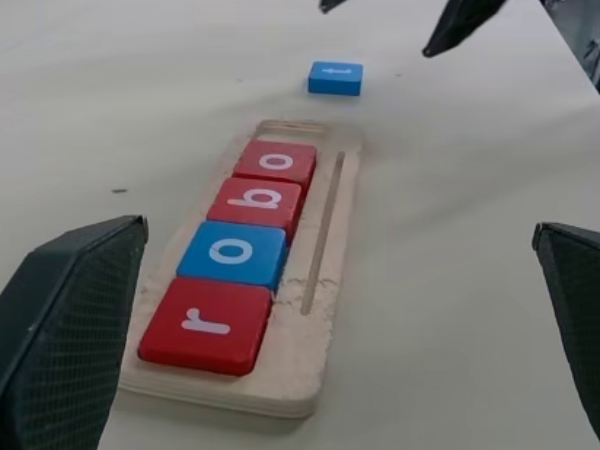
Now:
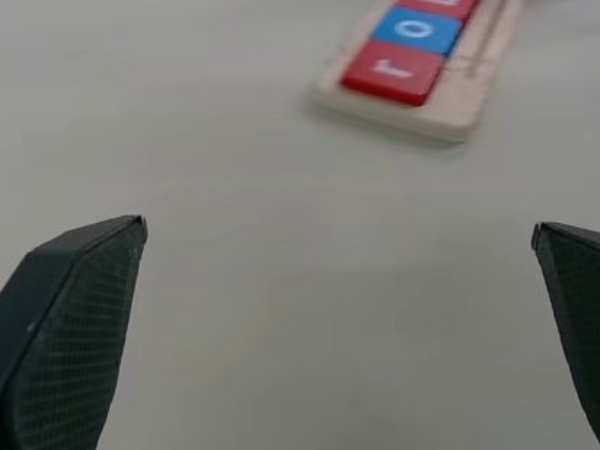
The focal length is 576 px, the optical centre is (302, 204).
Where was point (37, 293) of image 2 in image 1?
on the gripper
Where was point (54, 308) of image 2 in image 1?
on the gripper
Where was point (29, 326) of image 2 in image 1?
on the gripper
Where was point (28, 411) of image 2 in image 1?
on the gripper
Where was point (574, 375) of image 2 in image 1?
on the gripper
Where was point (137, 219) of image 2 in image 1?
on the gripper
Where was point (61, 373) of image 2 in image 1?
on the gripper
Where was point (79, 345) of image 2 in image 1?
on the gripper
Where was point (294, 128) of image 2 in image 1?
hidden
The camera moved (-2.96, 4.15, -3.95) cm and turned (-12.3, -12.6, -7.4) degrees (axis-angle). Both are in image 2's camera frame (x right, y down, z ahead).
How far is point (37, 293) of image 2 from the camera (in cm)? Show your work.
In image 1: it moves with the camera, so can't triangulate
Depth ≈ 6.7 cm
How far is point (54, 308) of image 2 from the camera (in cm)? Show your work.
In image 1: it moves with the camera, so can't triangulate
Depth ≈ 6.6 cm
